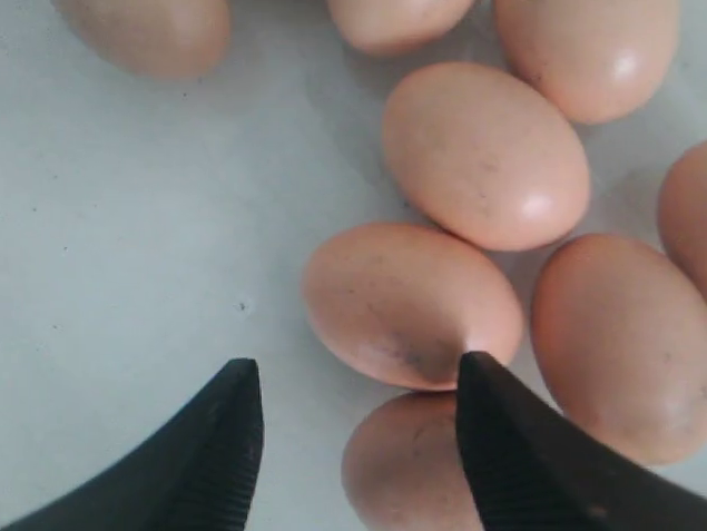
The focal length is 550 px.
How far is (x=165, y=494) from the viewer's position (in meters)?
0.070

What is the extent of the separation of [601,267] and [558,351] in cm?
2.3

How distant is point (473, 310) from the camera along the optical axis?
13.4cm

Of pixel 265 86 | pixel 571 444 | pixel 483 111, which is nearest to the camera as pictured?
pixel 571 444

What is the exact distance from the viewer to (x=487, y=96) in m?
0.132

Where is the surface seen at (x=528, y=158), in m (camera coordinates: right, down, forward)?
(0.042, -0.025, 0.130)

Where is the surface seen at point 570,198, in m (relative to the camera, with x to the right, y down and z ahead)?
(0.053, -0.016, 0.135)

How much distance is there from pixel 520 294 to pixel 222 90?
0.118m

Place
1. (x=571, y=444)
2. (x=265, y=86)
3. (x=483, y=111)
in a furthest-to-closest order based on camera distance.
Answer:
(x=265, y=86) > (x=483, y=111) > (x=571, y=444)

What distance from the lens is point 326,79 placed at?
179mm

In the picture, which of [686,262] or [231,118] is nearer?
[686,262]

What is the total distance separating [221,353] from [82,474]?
0.062 metres

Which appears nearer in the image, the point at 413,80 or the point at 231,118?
the point at 413,80

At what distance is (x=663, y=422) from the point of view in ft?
0.418

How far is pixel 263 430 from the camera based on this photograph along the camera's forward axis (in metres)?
0.122

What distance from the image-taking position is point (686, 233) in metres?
0.138

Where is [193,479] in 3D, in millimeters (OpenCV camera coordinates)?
(-22, 29, 76)

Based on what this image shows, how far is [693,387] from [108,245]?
0.565ft

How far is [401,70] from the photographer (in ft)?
0.578

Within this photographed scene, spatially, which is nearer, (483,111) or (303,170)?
(483,111)

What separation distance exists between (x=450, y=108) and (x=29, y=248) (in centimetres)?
14.7

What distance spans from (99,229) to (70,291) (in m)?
0.023

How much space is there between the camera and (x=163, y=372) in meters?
0.185
